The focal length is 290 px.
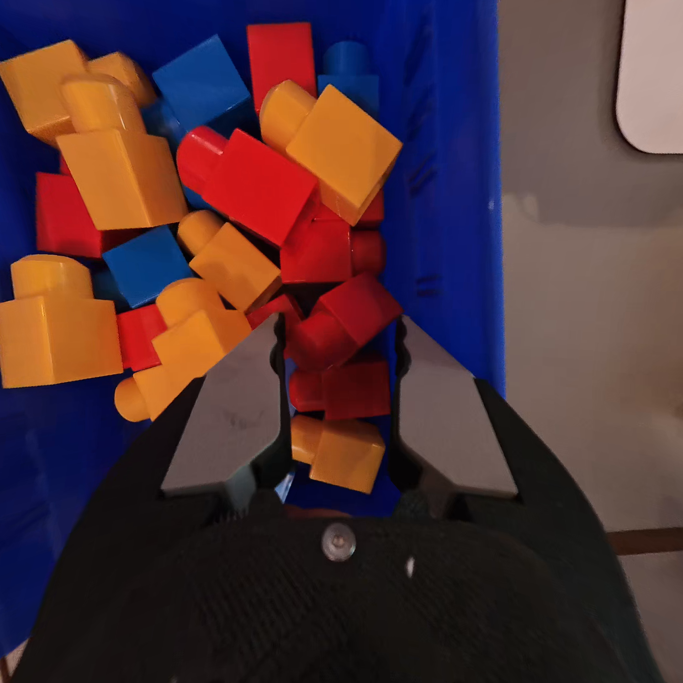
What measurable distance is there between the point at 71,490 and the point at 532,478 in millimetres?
211

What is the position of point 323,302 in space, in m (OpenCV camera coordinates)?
(-0.008, -0.017, 0.129)

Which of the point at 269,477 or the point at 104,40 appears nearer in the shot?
the point at 269,477

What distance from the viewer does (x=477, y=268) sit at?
9.0 cm

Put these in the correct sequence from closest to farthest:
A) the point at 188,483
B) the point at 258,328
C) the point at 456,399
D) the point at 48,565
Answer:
1. the point at 188,483
2. the point at 456,399
3. the point at 258,328
4. the point at 48,565

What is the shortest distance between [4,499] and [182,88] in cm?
20.5

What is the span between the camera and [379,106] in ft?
0.466

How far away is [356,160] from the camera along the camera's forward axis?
119 millimetres

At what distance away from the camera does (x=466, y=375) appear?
0.093 meters

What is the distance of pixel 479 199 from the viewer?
86 millimetres

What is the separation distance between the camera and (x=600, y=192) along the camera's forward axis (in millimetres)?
188

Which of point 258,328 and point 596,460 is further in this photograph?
point 596,460

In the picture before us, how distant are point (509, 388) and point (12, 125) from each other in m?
0.319

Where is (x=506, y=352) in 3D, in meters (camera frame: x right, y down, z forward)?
(0.115, 0.008, 0.199)

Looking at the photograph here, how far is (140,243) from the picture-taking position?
146 mm

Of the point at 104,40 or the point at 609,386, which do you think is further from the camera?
the point at 609,386

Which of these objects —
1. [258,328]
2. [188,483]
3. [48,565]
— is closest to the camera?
[188,483]

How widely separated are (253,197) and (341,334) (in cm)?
6.8

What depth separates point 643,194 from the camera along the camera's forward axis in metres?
0.189

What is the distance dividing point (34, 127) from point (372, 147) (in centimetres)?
16.3

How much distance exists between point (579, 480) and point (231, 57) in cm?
34.8

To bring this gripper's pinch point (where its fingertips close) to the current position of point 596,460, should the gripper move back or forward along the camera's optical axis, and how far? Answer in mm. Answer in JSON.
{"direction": "forward", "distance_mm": 60}

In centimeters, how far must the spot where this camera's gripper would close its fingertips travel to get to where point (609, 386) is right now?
20.5

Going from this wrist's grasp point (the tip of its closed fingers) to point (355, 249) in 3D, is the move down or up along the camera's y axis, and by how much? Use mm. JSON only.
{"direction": "up", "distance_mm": 33}

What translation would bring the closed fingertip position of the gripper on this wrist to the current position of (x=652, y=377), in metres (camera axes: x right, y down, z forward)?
(0.224, 0.041, 0.053)

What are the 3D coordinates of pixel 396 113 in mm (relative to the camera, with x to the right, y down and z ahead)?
(25, -102, 128)

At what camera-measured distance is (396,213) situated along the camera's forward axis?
0.139 m
